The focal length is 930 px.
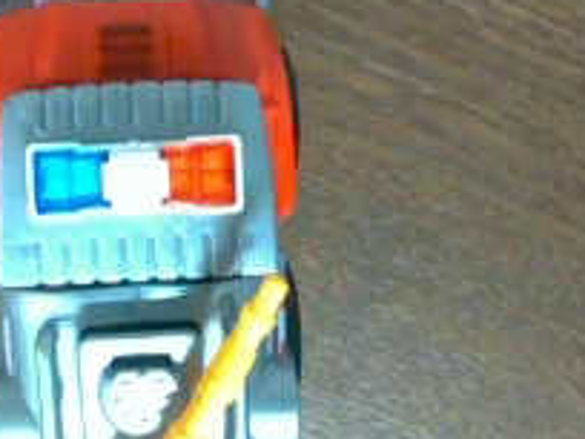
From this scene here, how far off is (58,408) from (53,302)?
16 millimetres

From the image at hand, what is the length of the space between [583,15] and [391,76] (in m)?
0.044

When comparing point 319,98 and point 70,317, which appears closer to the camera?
point 70,317

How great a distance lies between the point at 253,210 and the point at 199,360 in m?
0.023

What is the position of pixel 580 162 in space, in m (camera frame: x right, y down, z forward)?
(0.063, -0.013, 0.220)

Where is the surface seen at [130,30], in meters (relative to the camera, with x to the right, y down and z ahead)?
(-0.027, -0.031, 0.150)

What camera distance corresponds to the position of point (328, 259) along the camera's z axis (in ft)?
0.696

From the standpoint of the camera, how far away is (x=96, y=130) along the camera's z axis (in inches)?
5.08

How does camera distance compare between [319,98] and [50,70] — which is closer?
[50,70]

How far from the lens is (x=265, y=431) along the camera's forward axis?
145mm

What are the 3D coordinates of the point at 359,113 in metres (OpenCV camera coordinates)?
(0.014, -0.023, 0.208)

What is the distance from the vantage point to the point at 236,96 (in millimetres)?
136

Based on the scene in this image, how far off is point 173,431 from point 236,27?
6.8 centimetres

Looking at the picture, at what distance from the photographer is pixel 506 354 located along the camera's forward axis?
22.4cm

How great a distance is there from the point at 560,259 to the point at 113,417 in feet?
0.412

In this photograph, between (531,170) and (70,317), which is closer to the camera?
(70,317)

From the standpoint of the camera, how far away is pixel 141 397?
0.432ft

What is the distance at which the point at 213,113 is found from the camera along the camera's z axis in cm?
13.3

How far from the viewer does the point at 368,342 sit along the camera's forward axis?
21.7 cm

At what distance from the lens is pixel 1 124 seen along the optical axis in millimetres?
130
